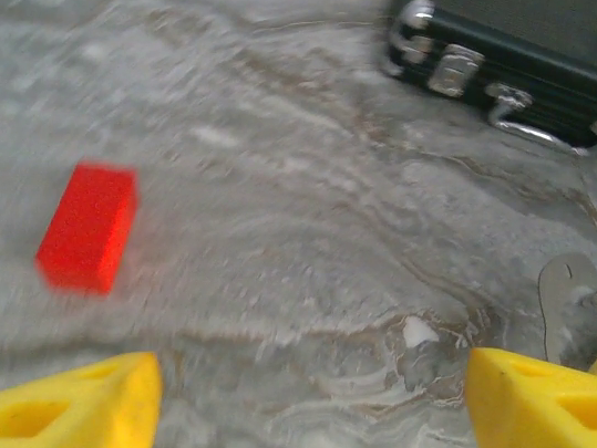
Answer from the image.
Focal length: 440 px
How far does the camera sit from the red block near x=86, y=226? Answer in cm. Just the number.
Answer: 20.6
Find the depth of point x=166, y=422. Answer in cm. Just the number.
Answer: 20.0
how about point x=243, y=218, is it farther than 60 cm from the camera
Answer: no
